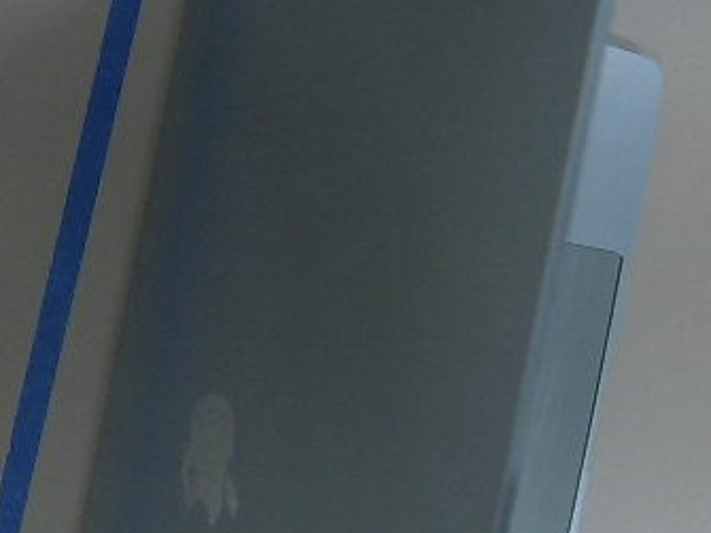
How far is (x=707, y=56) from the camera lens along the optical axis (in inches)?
17.68

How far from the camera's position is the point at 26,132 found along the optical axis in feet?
1.020

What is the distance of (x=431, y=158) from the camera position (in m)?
0.188

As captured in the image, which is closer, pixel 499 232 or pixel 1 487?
pixel 499 232

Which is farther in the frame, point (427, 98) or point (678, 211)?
point (678, 211)

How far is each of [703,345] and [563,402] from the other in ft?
0.300

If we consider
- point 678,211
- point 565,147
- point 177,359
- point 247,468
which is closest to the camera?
point 565,147

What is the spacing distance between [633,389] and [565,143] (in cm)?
31.8

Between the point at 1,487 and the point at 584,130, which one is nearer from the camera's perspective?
the point at 584,130

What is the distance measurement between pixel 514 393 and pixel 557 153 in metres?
0.039

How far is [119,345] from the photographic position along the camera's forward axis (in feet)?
1.096

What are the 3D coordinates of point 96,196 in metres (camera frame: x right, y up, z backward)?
(-0.087, 0.023, -0.325)

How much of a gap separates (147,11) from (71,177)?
0.062 metres

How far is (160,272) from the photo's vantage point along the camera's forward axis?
1.022 ft

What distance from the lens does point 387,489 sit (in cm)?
18.4

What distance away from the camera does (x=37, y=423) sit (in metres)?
0.326

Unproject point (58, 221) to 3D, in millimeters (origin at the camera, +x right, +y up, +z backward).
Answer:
(-98, 15, -320)

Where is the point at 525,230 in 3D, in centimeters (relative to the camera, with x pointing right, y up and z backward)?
(2.8, 0.6, -16.2)

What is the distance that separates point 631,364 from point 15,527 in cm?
26.8

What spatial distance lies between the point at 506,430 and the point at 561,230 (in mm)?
33

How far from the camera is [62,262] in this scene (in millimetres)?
322

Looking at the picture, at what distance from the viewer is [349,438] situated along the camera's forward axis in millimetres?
198

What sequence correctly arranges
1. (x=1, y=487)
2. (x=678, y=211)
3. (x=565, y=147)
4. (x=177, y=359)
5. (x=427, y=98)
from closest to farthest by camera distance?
(x=565, y=147)
(x=427, y=98)
(x=177, y=359)
(x=1, y=487)
(x=678, y=211)
